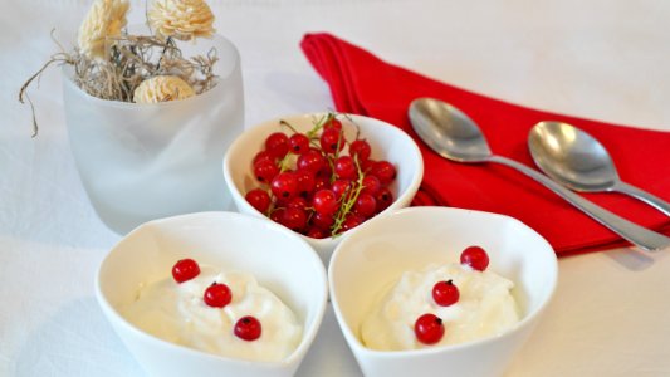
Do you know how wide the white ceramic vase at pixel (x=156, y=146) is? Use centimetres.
7.5
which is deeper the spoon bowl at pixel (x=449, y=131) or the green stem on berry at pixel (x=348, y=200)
spoon bowl
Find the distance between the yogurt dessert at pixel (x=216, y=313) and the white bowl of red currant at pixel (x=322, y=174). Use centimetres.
9.4
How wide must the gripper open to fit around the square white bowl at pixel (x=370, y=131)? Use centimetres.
8.0
